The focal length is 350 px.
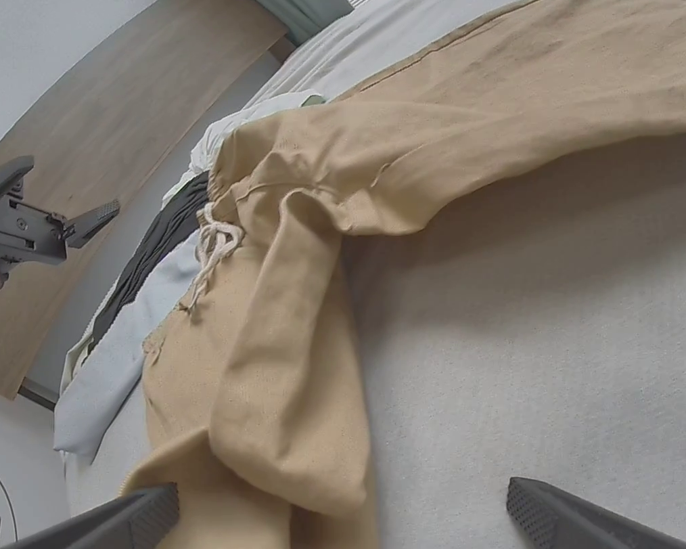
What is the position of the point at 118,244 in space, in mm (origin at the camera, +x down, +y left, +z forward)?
(-92, 609, 857)

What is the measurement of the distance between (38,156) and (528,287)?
109.6 cm

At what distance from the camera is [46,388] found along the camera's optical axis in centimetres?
71.4

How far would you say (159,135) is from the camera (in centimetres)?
92.4

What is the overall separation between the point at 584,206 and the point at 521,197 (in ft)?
0.090

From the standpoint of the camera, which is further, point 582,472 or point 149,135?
point 149,135

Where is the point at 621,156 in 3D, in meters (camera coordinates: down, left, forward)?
(-0.047, -0.105, 0.110)

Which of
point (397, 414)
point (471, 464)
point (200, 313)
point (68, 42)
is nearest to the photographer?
point (471, 464)

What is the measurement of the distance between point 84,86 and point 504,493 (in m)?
1.203

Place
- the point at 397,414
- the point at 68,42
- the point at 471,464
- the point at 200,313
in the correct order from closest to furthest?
the point at 471,464
the point at 397,414
the point at 200,313
the point at 68,42

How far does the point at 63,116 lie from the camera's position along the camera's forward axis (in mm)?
756

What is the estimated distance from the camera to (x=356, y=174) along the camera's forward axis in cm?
14.6

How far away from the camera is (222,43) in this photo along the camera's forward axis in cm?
107.3

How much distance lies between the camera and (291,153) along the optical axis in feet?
0.613

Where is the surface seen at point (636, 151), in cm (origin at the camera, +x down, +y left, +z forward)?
(-4.9, -11.0, 10.6)

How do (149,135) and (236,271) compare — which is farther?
(149,135)

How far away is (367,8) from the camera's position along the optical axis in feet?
2.755

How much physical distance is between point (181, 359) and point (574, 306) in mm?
253

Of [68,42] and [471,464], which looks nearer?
[471,464]

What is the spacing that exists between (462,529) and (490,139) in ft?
0.397

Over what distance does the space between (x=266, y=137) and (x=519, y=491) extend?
0.769 ft

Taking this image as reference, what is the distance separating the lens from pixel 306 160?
0.576ft

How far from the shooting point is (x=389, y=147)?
140 millimetres
